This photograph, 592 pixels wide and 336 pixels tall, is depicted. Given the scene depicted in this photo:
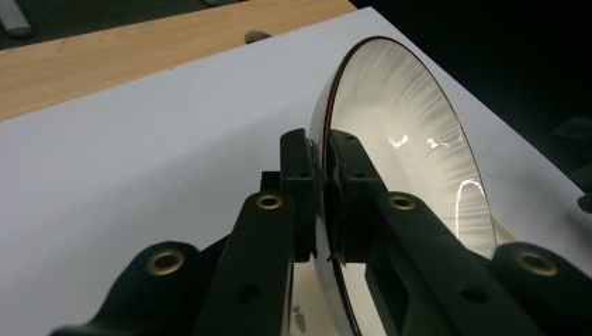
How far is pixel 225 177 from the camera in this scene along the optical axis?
28.6cm

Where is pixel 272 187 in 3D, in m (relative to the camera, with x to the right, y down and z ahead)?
(-0.007, 0.006, 0.096)

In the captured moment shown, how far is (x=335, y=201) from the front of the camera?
89 mm

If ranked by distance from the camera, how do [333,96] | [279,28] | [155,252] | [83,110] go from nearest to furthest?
1. [155,252]
2. [333,96]
3. [83,110]
4. [279,28]

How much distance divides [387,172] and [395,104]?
4.4 cm

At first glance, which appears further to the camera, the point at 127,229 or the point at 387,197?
the point at 127,229

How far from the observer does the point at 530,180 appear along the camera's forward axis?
43.6 cm

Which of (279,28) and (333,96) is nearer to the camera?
(333,96)

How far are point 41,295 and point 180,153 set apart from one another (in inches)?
5.62

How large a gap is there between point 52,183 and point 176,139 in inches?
3.98

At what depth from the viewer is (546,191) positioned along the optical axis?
1.429ft

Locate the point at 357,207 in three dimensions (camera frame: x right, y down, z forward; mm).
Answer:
(17, 11, 83)

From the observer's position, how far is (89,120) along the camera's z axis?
0.892 ft

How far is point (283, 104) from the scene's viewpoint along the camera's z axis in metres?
0.358

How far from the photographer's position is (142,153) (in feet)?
0.892

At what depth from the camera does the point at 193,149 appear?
0.290 metres

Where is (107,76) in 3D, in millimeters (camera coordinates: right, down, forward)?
(-201, -97, 323)

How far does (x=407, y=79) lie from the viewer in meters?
0.192

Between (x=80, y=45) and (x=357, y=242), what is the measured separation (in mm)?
388

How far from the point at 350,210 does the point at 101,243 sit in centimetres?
21.9

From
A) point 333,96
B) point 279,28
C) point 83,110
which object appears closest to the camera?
point 333,96

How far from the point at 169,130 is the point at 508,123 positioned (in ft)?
1.884

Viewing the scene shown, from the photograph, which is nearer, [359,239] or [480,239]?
[359,239]
